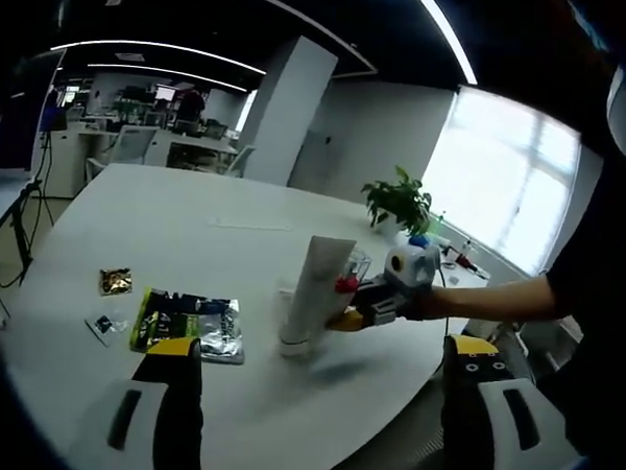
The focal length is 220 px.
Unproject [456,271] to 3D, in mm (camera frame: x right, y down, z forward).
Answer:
(818, 204, 1059)

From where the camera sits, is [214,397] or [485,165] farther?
[485,165]

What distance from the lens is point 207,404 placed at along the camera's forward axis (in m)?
0.170

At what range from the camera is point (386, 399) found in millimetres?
247

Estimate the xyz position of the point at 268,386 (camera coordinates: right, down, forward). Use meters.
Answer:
(-0.058, 0.189, 0.225)

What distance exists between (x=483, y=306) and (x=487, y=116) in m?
2.728

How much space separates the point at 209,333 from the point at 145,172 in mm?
843

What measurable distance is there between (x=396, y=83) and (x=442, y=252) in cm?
277.1

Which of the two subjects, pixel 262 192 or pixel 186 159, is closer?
pixel 262 192

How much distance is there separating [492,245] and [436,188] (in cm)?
96.2

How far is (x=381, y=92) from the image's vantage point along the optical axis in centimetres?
281.7

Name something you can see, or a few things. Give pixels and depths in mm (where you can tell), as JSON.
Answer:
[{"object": "bottle", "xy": [351, 275], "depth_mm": 273}, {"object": "green sachet pack", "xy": [189, 323], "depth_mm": 262}, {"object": "potted plant", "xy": [400, 203], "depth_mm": 1010}, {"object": "white table", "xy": [194, 218], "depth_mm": 550}, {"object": "small gold packet", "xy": [115, 281]}, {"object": "small tag", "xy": [102, 324]}]

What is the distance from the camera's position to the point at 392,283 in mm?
334

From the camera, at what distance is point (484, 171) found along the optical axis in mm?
1832

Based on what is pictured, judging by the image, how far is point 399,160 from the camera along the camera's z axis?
263.9 cm

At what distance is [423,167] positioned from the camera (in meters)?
2.398

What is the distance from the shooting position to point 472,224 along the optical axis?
1.972 metres
